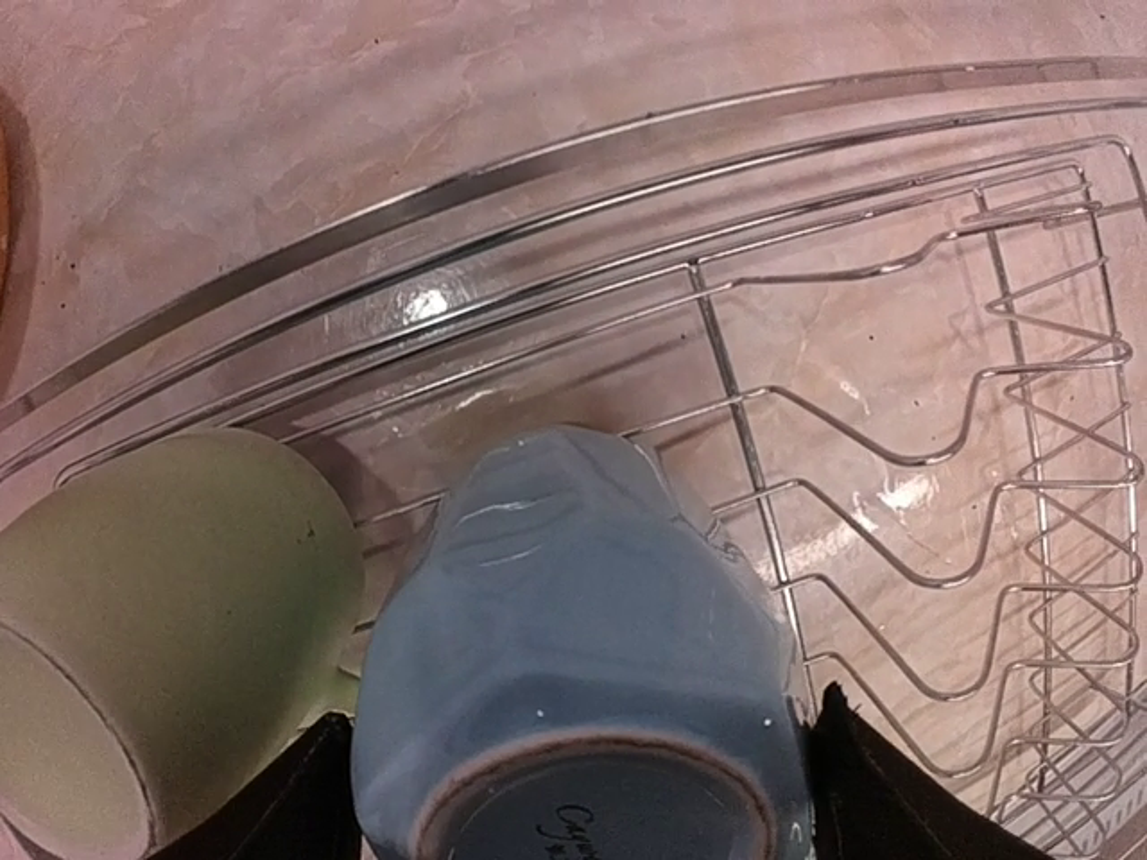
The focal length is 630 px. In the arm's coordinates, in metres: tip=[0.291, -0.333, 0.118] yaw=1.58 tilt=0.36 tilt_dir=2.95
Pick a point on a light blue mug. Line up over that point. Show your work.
Light blue mug: pixel (579, 662)
Where the gripper would land: (582, 744)
Error right in the picture: about -0.001 m
Error up in the picture: about 0.025 m
Picture right, in the arm's axes = (cos(yaw), sin(yaw)) = (cos(1.58), sin(1.58)) = (-0.009, 1.000)
Picture up, in the arm's axes = (-sin(yaw), cos(yaw)) = (-1.000, -0.009)
Move = error right * picture right + error up * picture up = -0.001 * (-0.009, 1.000) + 0.025 * (-1.000, -0.009) = (-0.025, -0.001) m
Goal = tip + move = (0.291, -0.333) + (-0.025, -0.001) = (0.266, -0.334) m
Distance to move = sqrt((-0.025)^2 + (-0.001)^2) = 0.025 m
Lined up before moving (within 0.02 m)? 0.025 >= 0.02, so no
